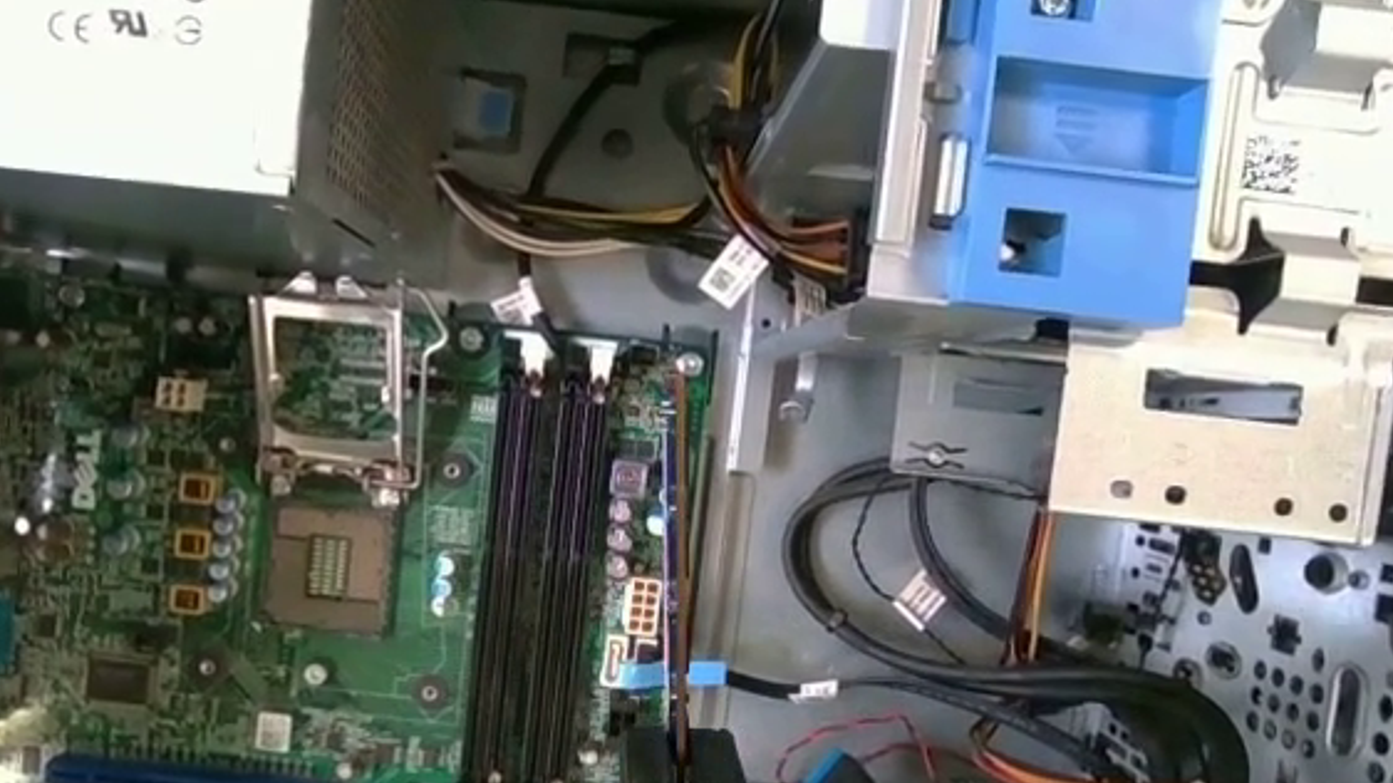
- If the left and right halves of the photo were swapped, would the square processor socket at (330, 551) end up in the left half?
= no
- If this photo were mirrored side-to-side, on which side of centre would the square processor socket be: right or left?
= right
